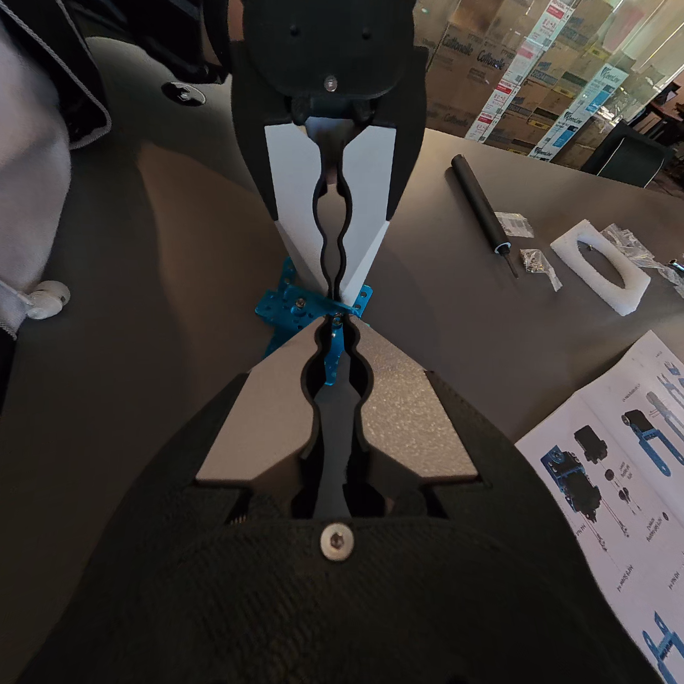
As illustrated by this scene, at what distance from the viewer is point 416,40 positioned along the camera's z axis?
6.584 ft

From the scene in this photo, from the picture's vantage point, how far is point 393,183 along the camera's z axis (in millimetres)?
143

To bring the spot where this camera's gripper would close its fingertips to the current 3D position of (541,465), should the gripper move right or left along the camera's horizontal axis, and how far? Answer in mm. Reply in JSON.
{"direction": "right", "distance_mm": 136}

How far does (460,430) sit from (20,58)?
0.252m

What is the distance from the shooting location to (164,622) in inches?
1.64

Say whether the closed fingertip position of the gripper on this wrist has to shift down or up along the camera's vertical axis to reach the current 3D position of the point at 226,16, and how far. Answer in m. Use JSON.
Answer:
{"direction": "up", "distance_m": 0.196}

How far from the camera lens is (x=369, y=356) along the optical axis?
102mm

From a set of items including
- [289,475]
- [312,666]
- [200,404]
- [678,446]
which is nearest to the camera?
[312,666]

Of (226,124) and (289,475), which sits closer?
(289,475)

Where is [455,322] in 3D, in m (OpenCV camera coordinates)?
(0.092, -0.016, 0.233)

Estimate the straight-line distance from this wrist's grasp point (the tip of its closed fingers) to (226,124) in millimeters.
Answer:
232

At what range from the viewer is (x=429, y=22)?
1938mm

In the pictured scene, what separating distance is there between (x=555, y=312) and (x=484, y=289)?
0.088 meters

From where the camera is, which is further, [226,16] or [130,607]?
[226,16]

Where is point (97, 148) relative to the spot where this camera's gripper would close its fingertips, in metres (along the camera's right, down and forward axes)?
(-0.165, -0.119, 0.043)

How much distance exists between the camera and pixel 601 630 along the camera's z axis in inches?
1.71

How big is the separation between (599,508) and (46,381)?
0.322 metres

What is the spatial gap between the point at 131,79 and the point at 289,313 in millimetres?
272

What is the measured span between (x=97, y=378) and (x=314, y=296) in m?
0.110

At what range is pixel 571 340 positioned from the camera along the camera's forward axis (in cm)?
27.5

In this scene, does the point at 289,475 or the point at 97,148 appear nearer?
the point at 289,475

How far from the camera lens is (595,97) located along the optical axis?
274.3 cm

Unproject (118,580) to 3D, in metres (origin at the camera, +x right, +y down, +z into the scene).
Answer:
(-0.038, 0.041, 0.049)

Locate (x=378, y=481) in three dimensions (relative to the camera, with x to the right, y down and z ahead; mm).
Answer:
(9, 35, 72)

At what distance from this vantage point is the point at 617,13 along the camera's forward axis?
2191 mm

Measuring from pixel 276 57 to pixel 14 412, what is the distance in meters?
0.184

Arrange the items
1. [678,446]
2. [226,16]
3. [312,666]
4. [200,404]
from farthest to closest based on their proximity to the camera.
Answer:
[678,446] → [226,16] → [200,404] → [312,666]
